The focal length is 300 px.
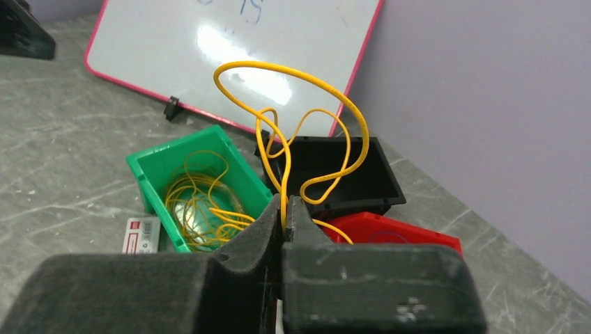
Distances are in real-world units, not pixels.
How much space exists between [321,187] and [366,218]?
119 millimetres

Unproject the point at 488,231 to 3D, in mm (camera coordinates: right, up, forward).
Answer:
(340, -120, 545)

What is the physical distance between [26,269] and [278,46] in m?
0.425

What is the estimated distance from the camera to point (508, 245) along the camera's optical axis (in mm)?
539

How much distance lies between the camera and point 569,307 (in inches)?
19.52

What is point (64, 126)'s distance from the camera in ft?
1.409

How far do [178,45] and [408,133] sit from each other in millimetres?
432

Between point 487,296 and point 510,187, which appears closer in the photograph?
point 487,296

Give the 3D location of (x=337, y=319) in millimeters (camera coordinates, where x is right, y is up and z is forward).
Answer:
(4, -15, 29)

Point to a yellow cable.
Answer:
(293,75)

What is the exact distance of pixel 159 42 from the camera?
1.577 ft

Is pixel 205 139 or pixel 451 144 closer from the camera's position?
pixel 205 139

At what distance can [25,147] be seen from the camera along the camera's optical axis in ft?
1.299

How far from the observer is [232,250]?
80 mm

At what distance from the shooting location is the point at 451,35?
450 mm

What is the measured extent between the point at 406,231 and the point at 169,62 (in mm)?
439

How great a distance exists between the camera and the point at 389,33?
0.505 m

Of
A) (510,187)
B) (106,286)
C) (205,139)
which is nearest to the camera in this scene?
(106,286)
